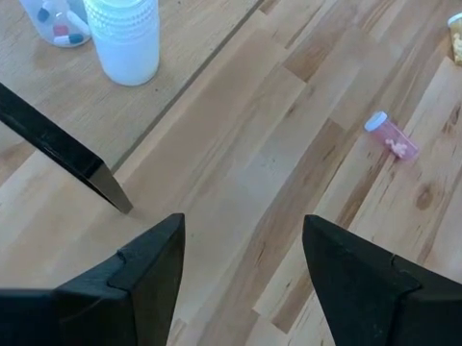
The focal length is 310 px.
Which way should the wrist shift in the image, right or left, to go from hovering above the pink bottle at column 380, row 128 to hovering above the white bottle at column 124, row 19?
Left

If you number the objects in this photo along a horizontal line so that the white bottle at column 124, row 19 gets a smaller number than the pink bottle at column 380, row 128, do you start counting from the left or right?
Left

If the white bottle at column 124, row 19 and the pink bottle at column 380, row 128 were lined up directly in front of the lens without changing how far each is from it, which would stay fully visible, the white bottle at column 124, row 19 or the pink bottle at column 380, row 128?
The white bottle

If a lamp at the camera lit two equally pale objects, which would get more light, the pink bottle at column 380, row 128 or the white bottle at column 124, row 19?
The white bottle

